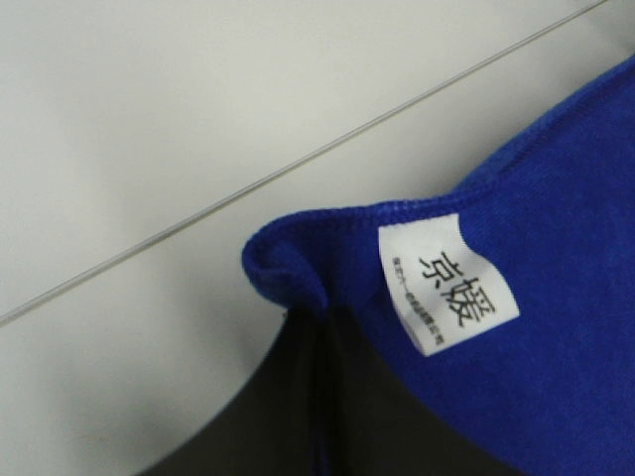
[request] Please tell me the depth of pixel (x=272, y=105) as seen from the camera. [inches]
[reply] Pixel (x=272, y=105) sits about 10.6 in away.
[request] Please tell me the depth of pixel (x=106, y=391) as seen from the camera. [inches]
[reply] Pixel (x=106, y=391) sits about 7.8 in away.
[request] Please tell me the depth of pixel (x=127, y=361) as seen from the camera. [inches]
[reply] Pixel (x=127, y=361) sits about 8.0 in away.
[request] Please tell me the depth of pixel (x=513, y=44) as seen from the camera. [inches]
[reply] Pixel (x=513, y=44) sits about 12.1 in away.
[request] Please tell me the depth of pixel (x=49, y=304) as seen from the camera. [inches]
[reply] Pixel (x=49, y=304) sits about 8.3 in away.
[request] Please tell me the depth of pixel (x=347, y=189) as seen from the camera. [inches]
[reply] Pixel (x=347, y=189) sits about 9.8 in away.
